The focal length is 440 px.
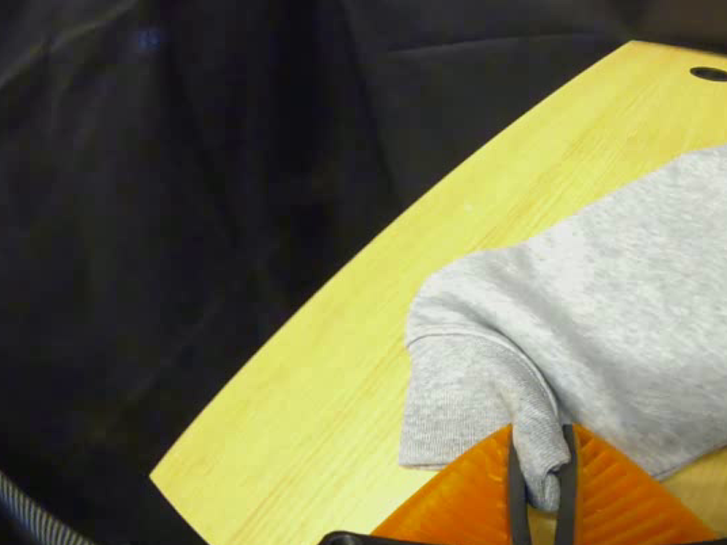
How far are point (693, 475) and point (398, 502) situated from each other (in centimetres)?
10.2

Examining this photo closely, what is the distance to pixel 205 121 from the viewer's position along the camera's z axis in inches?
17.44

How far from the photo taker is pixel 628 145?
253mm

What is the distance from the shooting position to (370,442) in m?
0.15

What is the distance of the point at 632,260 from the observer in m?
0.17

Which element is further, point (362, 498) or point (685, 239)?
point (685, 239)

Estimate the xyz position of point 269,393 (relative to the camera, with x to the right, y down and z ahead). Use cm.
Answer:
(-4.7, 6.0, 18.8)

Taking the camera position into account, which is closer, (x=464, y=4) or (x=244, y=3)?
(x=244, y=3)

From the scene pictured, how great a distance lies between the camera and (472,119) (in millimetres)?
633

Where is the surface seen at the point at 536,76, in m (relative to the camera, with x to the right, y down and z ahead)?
(0.230, -0.332, 0.545)

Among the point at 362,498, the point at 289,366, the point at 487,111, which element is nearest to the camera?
the point at 362,498

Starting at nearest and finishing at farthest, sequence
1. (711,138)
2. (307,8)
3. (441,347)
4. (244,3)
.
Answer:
(441,347) → (711,138) → (244,3) → (307,8)

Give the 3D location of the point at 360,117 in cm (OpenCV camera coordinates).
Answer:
(-2.2, -27.1, 65.3)

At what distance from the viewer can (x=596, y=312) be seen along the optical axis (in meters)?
0.16

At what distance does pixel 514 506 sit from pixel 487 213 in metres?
0.19

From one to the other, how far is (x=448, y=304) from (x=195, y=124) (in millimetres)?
397

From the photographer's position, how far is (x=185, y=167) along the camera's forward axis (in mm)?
440

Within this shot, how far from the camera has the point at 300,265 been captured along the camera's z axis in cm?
62.1

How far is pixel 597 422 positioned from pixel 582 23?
609 millimetres

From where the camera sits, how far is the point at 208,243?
19.22 inches

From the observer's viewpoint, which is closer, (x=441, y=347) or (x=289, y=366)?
(x=441, y=347)

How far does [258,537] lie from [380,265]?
0.16 meters

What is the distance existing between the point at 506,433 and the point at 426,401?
3.7 centimetres
